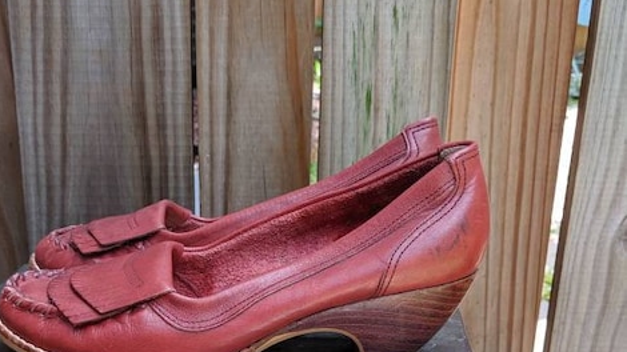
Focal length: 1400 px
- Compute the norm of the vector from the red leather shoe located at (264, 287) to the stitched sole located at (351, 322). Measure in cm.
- 4.7 centimetres
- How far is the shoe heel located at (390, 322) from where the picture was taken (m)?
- 0.693 metres
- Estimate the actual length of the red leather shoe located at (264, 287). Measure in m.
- 0.240 metres
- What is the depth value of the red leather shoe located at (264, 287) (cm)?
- 68.6 centimetres
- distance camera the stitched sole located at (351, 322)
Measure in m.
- 0.693 metres
